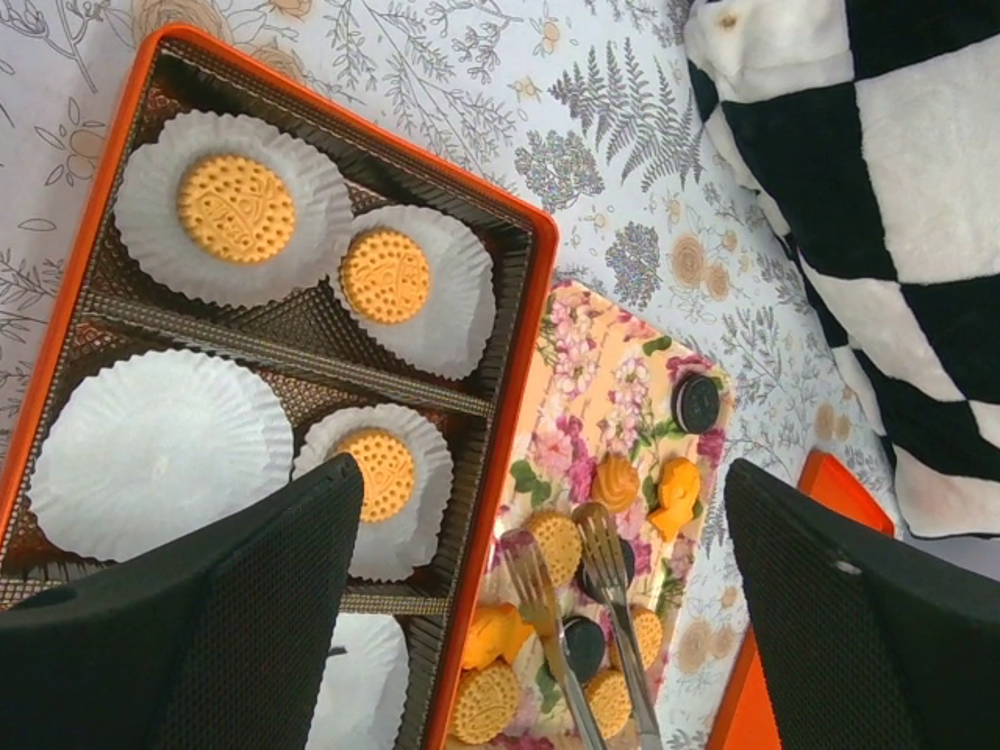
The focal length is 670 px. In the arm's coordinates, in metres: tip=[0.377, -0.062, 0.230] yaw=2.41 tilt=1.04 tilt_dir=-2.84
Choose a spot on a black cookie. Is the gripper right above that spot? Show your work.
Black cookie: at (586, 641)
Spot straight below the gripper: (247, 409)
Offset right in the picture ~ 0.211 m
Offset up in the picture ~ -0.166 m
Picture right, in the arm's axes = (cos(yaw), sin(yaw)) = (cos(2.41), sin(2.41)) = (-0.744, 0.668)
Picture up, in the arm's axes = (-sin(yaw), cos(yaw)) = (-0.668, -0.744)
Move = offset right * picture right + offset up * picture up = 0.211 * (-0.744, 0.668) + (-0.166) * (-0.668, -0.744) = (-0.046, 0.264) m
Target = tip + move = (0.377, -0.062) + (-0.046, 0.264) = (0.331, 0.202) m
Length of the move = sqrt((-0.046)**2 + 0.264**2) = 0.268 m
Lined up (within 0.02 m)? 0.268 >= 0.02, so no
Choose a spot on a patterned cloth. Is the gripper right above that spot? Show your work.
Patterned cloth: at (972, 139)
Spot straight below the gripper: (247, 409)
Offset right in the picture ~ 0.370 m
Offset up in the picture ~ 0.158 m
Picture right, in the arm's axes = (cos(yaw), sin(yaw)) = (cos(2.41), sin(2.41)) = (-0.744, 0.668)
Picture up, in the arm's axes = (-sin(yaw), cos(yaw)) = (-0.668, -0.744)
Move = offset right * picture right + offset up * picture up = 0.370 * (-0.744, 0.668) + 0.158 * (-0.668, -0.744) = (-0.381, 0.130) m
Target = tip + move = (0.377, -0.062) + (-0.381, 0.130) = (-0.004, 0.068) m
Length of the move = sqrt((-0.381)**2 + 0.130**2) = 0.403 m
Lined up (within 0.02 m)? 0.403 >= 0.02, so no
